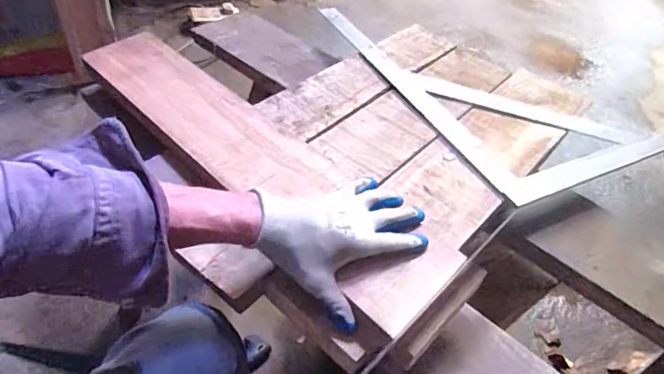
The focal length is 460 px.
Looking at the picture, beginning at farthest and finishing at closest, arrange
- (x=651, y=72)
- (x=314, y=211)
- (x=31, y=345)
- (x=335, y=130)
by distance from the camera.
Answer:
(x=651, y=72)
(x=31, y=345)
(x=335, y=130)
(x=314, y=211)

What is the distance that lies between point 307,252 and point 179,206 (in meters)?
0.130

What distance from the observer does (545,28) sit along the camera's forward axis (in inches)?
83.51

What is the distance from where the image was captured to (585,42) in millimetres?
2129

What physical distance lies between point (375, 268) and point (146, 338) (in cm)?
24.3

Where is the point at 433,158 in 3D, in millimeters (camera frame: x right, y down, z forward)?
(150, -42, 673)

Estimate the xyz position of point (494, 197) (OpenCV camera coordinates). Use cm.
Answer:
(22.3, 1.4, 62.7)

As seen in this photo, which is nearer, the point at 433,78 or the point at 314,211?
the point at 314,211

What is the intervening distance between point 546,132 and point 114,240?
669 millimetres

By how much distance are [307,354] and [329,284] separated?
560mm

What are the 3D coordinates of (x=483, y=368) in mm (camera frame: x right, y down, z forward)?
(164, 196, 494)

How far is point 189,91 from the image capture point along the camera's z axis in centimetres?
68.5

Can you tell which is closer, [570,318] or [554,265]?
[554,265]

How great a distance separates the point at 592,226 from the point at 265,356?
0.675 metres

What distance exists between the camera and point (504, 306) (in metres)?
0.763

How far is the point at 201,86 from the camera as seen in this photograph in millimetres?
696

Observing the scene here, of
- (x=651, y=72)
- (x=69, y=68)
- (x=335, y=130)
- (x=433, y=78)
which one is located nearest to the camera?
(x=335, y=130)

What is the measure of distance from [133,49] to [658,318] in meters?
0.852

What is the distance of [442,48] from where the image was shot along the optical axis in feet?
2.962

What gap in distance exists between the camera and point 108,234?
34.9cm

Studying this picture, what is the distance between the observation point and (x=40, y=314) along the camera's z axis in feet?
3.172

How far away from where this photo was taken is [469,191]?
0.629m

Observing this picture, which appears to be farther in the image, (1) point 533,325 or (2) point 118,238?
(1) point 533,325
